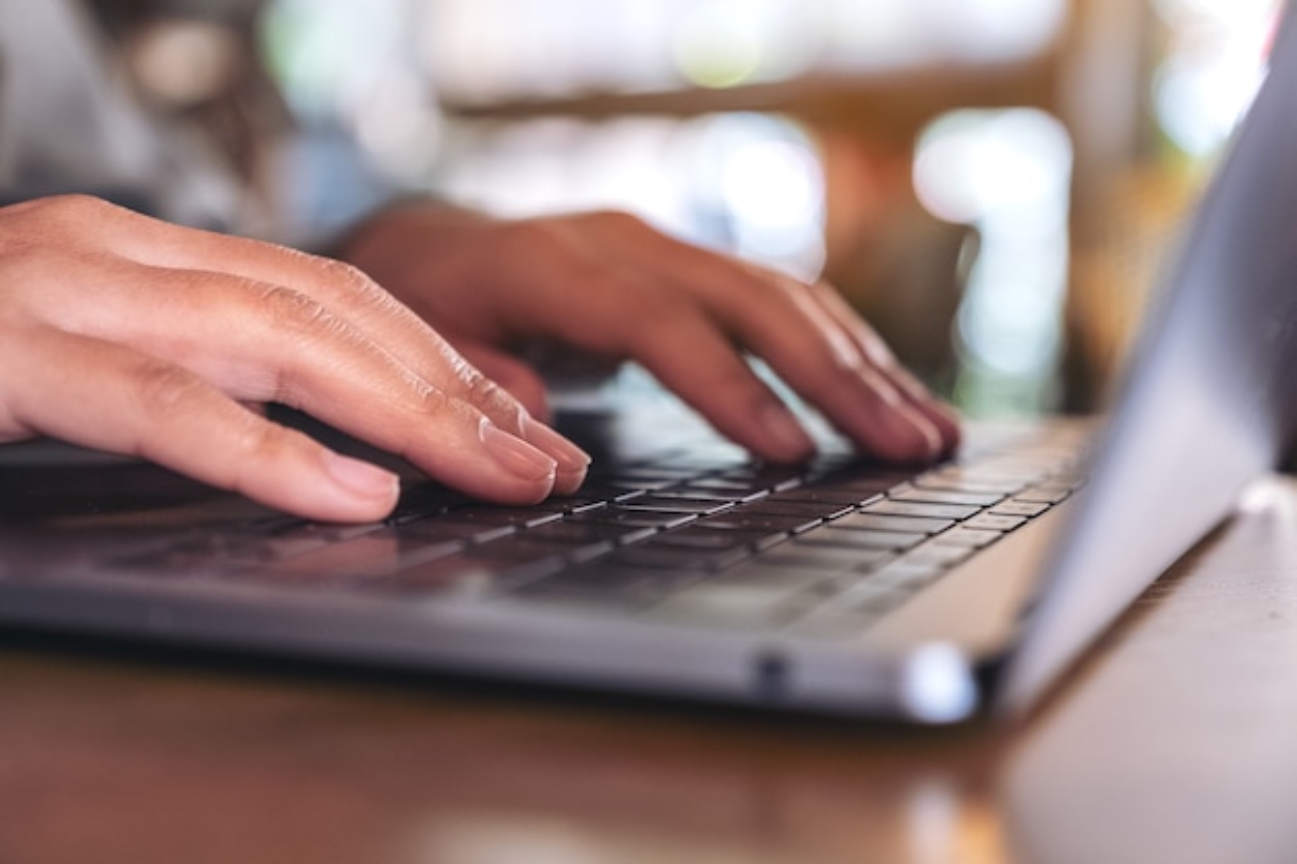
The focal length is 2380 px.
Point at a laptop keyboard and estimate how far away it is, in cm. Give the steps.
Position in the image: (674, 539)
Endpoints: (127, 564), (1072, 490)
Size in the image = √((1072 - 127)² + (564 - 490)²) = 948 px
Physical size ≈ 11.6 cm
Distance from the camera = focal length · physical size / size in the image = 2380 · 11.6 / 948 = 29.1 cm
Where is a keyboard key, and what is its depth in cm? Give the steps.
Position in the image: (947, 496)
Endpoints: (887, 496), (1003, 498)
Size in the image = √((1003 - 887)² + (498 - 496)²) = 116 px
Physical size ≈ 1.7 cm
Distance from the camera = focal length · physical size / size in the image = 2380 · 1.7 / 116 = 34.9 cm
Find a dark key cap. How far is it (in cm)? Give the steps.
Position in the image: (894, 523)
Endpoints: (829, 523), (952, 525)
Size in the image = √((952 - 829)² + (525 - 523)²) = 123 px
Physical size ≈ 1.6 cm
Distance from the camera = focal length · physical size / size in the image = 2380 · 1.6 / 123 = 31.0 cm
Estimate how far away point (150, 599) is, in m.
0.27
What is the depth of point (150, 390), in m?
0.31
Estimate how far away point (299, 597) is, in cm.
26.0
